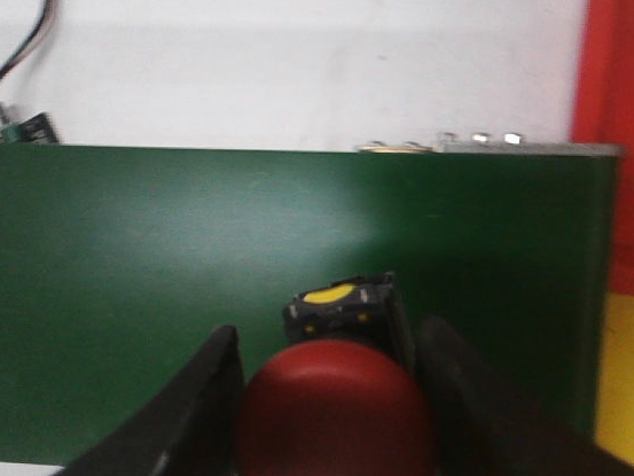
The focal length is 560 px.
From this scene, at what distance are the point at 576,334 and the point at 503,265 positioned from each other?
0.041 metres

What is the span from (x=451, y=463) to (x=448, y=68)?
0.251 metres

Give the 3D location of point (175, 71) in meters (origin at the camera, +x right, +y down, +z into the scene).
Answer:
(-0.081, -0.095, 0.321)

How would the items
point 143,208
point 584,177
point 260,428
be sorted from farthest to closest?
point 143,208 → point 584,177 → point 260,428

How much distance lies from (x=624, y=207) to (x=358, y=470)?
0.256 m

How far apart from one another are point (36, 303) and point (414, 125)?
0.208 metres

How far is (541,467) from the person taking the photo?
0.215ft

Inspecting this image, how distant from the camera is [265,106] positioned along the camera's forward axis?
317 millimetres

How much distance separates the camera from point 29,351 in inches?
10.39

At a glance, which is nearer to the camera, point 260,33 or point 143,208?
point 143,208

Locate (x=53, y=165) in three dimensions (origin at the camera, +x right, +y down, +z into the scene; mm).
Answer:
(-119, -33, 256)

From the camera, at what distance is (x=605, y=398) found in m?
0.301

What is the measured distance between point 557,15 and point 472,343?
0.181m

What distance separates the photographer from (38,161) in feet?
0.842

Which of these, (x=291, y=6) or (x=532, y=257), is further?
(x=291, y=6)

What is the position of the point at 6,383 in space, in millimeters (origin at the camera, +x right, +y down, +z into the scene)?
(-143, 67, 266)

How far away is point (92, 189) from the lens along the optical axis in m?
0.255

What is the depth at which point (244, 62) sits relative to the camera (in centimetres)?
31.7

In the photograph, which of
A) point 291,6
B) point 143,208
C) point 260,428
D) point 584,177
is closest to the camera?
point 260,428

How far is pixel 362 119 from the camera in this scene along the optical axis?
12.24 inches

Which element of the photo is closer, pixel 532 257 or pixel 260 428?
pixel 260 428

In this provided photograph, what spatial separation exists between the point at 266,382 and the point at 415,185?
160mm

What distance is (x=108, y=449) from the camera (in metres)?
0.074
